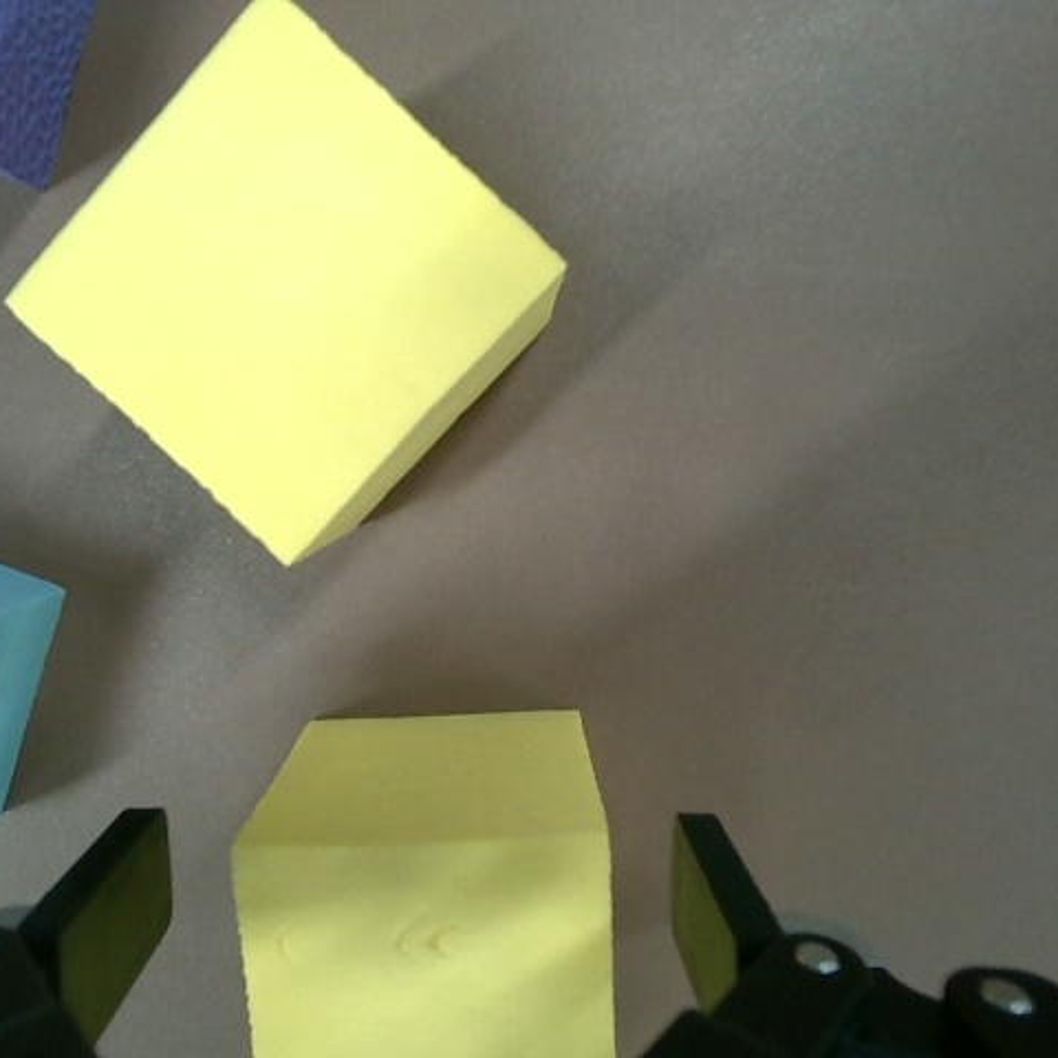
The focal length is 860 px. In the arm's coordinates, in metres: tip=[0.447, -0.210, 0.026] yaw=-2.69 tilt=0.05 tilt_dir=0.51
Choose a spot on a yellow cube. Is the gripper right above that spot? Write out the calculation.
Yellow cube: at (424, 882)
Going straight down, the gripper lands at: (420, 861)
Offset right in the picture ≈ 0.004 m
Offset up in the picture ≈ 0.010 m, ignoring height (the point only appears below the landing spot because of the viewpoint)
Picture right, in the arm's axes = (cos(yaw), sin(yaw)) = (cos(-2.69), sin(-2.69)) = (-0.900, -0.436)
Picture up, in the arm's axes = (-sin(yaw), cos(yaw)) = (0.436, -0.900)
Move = offset right × picture right + offset up × picture up = 0.004 × (-0.900, -0.436) + 0.010 × (0.436, -0.900) = (0.001, -0.011) m
New position = tip + move = (0.447, -0.210) + (0.001, -0.011) = (0.448, -0.221) m
Length of the move = √(0.001² + (-0.011)²) = 0.011 m
Lined up (within 0.02 m)? 0.011 < 0.02, so yes
